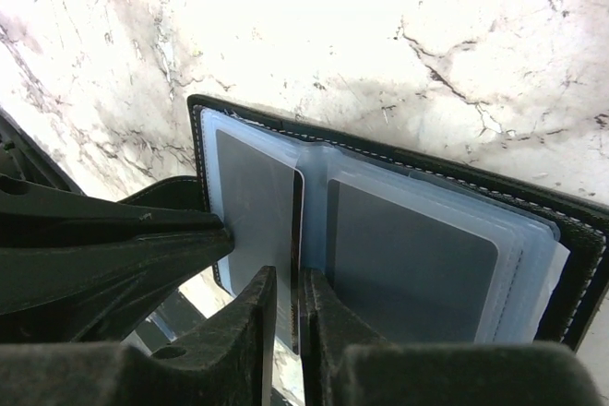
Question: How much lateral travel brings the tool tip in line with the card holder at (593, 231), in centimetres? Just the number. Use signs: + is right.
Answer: 6.7

